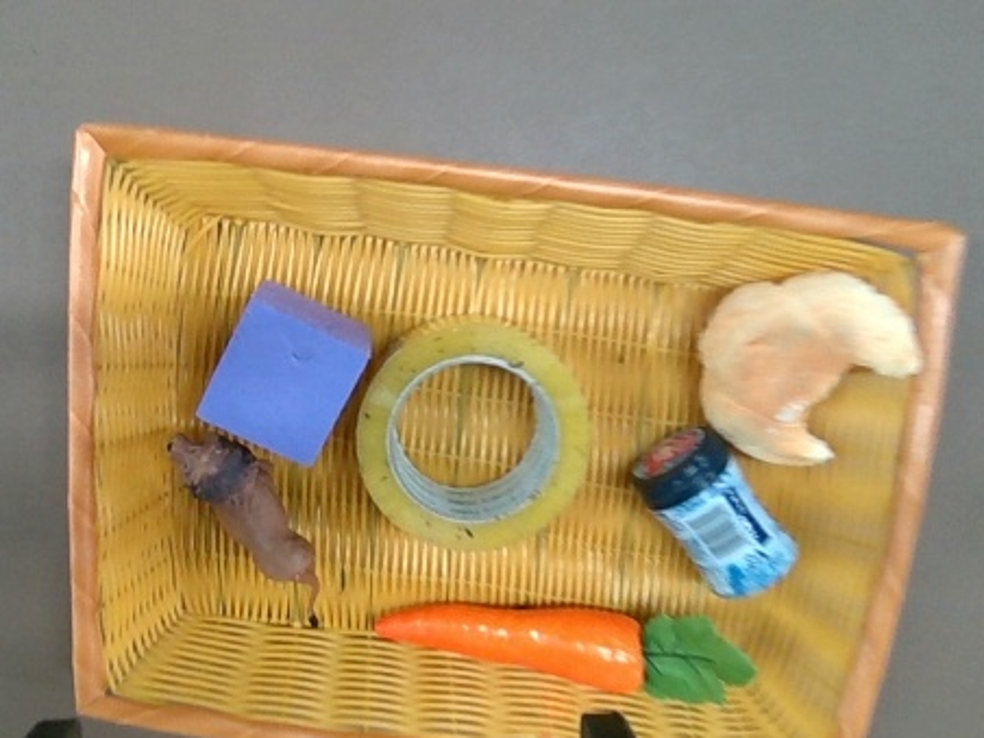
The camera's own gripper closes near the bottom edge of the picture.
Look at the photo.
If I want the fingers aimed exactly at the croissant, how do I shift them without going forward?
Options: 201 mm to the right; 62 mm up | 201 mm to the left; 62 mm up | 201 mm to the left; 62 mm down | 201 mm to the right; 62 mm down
201 mm to the right; 62 mm up
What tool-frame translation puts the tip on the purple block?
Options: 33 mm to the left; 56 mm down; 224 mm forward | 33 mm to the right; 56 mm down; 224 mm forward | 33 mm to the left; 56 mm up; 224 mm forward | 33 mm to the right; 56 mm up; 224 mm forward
33 mm to the left; 56 mm up; 224 mm forward
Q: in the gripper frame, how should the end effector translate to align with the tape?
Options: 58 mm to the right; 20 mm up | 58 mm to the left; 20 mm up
58 mm to the right; 20 mm up
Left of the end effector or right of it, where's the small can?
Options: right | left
right
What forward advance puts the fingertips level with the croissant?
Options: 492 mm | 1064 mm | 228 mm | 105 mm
228 mm
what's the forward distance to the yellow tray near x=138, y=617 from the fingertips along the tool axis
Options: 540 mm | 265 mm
265 mm
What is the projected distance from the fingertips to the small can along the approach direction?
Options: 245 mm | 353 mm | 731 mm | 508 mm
245 mm
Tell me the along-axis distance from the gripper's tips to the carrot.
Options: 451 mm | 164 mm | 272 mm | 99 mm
272 mm
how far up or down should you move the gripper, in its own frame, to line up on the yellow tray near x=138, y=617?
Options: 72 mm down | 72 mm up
72 mm down
